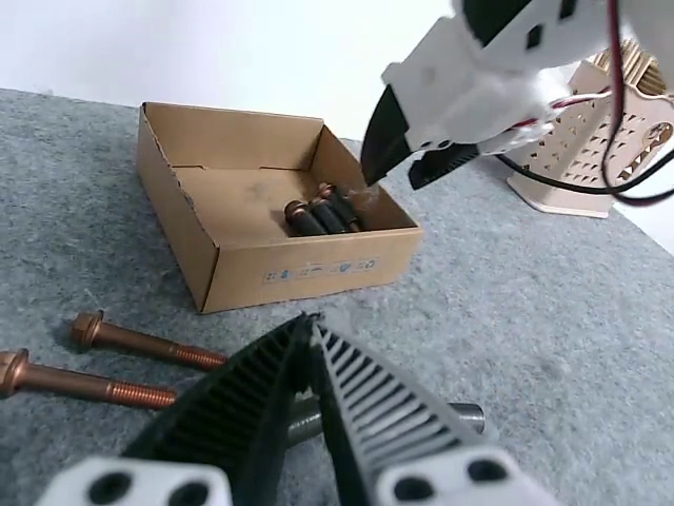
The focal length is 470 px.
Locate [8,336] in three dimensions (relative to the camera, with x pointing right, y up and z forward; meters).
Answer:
(-0.152, -0.039, 0.220)

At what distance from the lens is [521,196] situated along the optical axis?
0.58 metres

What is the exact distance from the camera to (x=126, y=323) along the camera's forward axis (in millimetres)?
248

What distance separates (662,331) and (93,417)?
0.47 meters

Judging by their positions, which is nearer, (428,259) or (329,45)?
(428,259)

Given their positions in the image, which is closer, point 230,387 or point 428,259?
point 230,387

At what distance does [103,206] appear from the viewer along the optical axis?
0.31m

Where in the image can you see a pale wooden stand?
[590, 158]

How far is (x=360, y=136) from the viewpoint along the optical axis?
54.2 cm

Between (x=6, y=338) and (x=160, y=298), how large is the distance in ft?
0.24

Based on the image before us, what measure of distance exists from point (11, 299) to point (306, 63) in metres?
0.33

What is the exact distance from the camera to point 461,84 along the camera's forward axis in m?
0.18

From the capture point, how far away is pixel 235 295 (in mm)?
270

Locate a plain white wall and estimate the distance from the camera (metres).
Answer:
(212, 54), 0.418 metres

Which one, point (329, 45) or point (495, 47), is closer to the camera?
point (495, 47)

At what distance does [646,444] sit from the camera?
31.1cm

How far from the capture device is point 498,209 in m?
0.53

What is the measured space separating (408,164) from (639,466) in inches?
13.74

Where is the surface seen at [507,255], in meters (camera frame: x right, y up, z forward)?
(0.161, -0.003, 0.451)
